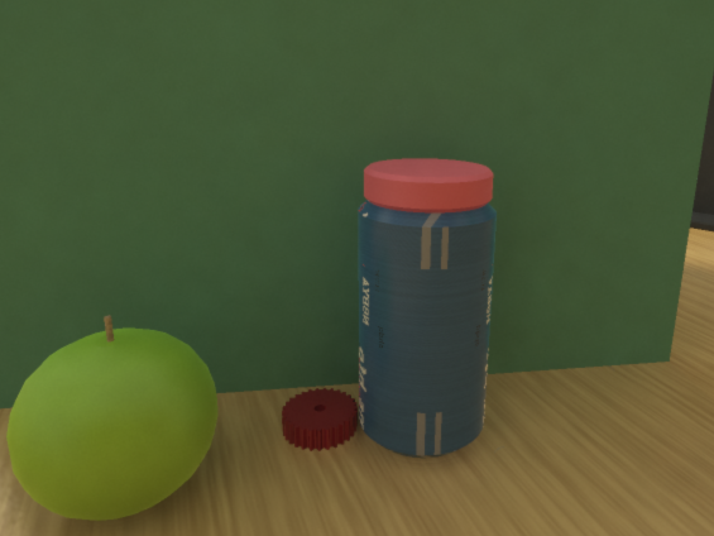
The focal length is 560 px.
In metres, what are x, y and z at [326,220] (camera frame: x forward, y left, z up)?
(0.301, 0.016, 0.026)

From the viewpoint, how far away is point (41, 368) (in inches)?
9.01

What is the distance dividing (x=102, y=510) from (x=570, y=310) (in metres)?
0.255

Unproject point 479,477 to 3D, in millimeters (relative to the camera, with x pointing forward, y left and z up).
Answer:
(256, -56, -94)

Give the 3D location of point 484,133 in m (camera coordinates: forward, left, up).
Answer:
(0.291, -0.069, 0.073)

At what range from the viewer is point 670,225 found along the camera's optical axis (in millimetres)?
317

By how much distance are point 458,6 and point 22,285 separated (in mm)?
262

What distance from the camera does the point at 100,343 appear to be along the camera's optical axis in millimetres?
233

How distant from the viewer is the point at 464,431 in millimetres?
264

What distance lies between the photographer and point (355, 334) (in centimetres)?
32.4

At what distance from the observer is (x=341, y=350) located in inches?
12.86

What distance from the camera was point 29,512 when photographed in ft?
0.815

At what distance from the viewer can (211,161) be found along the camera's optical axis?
0.286m

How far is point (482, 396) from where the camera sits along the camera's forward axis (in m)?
0.269

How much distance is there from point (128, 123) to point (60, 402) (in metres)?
0.135

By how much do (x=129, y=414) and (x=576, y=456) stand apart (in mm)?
198
